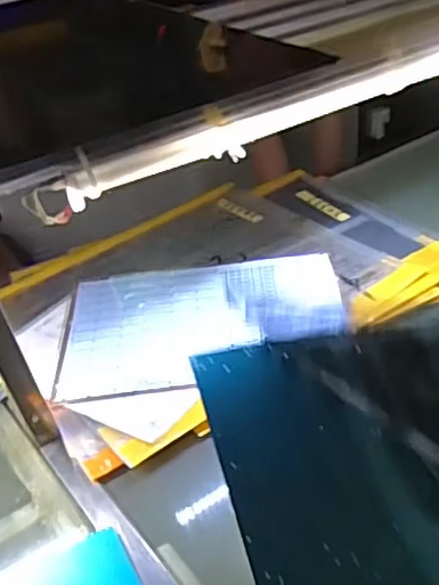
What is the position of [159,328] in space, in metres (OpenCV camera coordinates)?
(-0.078, 0.052, 0.872)

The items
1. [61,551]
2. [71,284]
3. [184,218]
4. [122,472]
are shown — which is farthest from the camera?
[184,218]

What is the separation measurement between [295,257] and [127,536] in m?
0.509

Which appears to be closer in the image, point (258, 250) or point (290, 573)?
point (290, 573)

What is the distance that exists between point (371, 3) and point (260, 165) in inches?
40.47

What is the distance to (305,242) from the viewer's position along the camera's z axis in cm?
101.8

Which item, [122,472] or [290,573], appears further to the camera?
[122,472]

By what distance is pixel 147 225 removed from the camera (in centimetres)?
111.5

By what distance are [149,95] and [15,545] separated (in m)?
1.769

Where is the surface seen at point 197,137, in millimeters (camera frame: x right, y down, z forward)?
(-18, -151, 694)

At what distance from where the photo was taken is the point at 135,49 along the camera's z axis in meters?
2.119

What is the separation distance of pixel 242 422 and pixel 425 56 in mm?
533

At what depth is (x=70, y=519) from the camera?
25.64 inches

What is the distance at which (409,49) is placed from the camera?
801 millimetres

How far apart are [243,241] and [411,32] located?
38.5cm

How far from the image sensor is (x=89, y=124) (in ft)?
7.323

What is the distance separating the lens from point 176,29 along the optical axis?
2084 millimetres

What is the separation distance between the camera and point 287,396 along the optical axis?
22.26 inches

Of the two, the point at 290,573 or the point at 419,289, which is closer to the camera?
the point at 290,573

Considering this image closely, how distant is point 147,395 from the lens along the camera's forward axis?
2.518 ft

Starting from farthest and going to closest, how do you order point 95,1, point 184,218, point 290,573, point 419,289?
point 95,1 → point 184,218 → point 419,289 → point 290,573

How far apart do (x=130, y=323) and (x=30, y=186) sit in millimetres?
298

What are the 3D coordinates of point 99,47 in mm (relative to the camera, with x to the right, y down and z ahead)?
(-338, -699, 2116)
